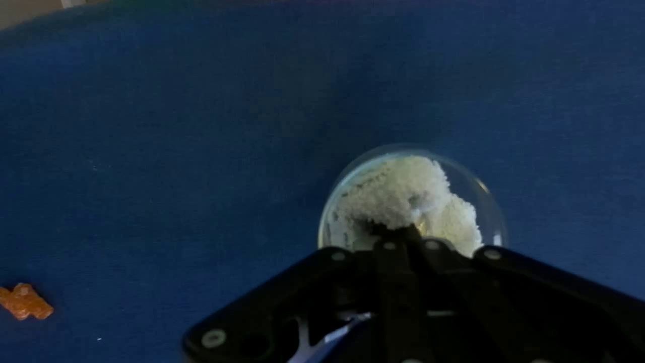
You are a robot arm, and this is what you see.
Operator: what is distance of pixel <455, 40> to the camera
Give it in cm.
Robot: 23.4 cm
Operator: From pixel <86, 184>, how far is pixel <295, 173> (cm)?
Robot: 14.7 cm
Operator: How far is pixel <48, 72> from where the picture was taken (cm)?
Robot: 24.8 cm
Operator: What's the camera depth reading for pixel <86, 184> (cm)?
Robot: 25.9 cm
